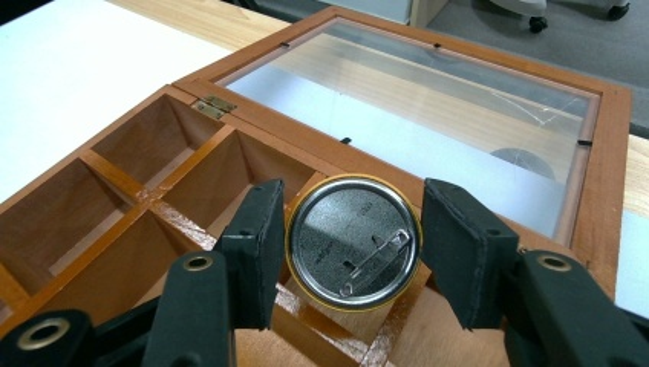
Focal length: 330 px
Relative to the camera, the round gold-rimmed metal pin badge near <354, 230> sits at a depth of 3.7 inches.
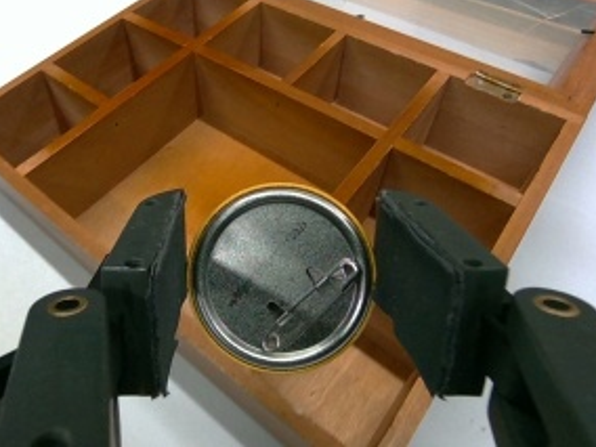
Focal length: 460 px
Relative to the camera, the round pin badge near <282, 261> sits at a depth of 3.6 inches.
